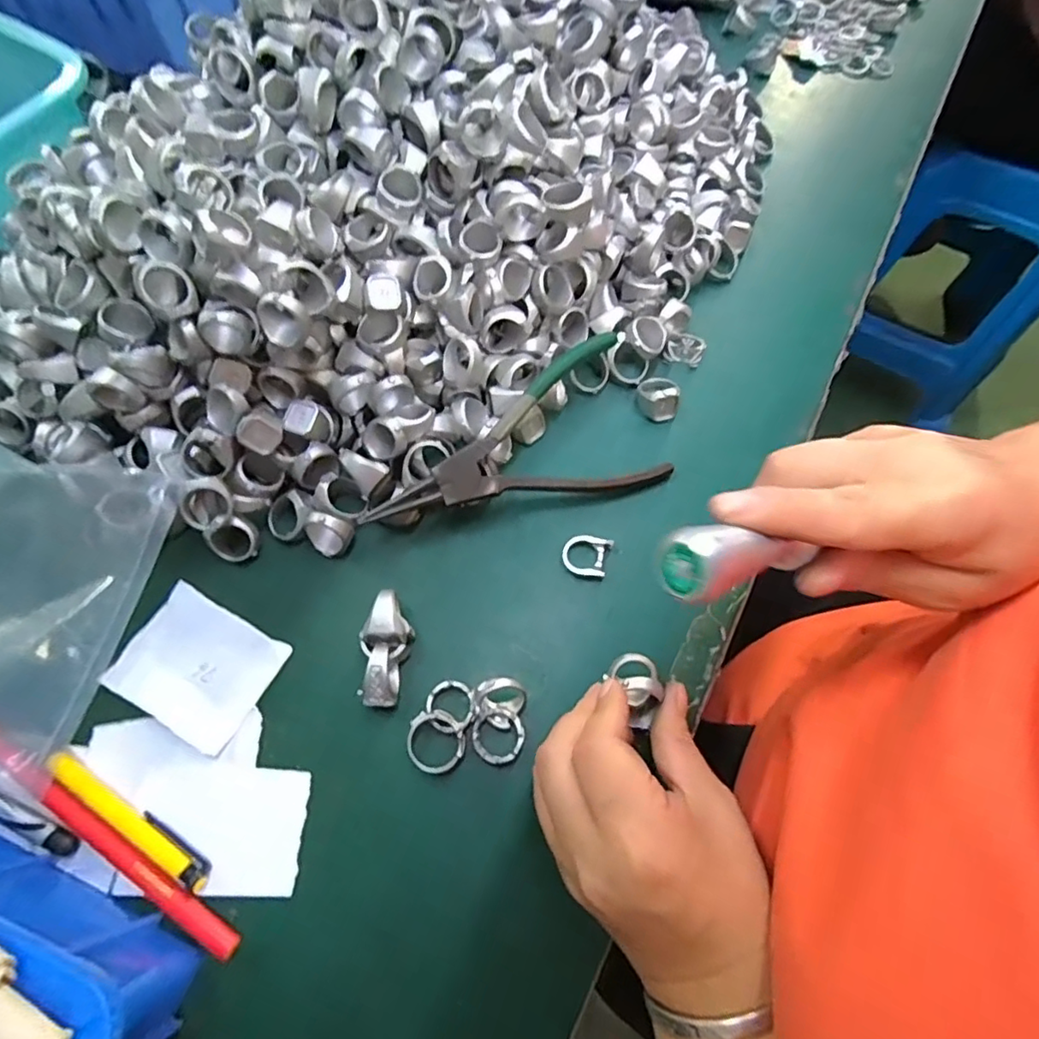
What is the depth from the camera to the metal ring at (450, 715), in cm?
26.7
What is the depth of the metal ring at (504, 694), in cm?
26.5
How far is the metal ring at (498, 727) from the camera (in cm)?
26.3
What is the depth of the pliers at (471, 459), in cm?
30.8
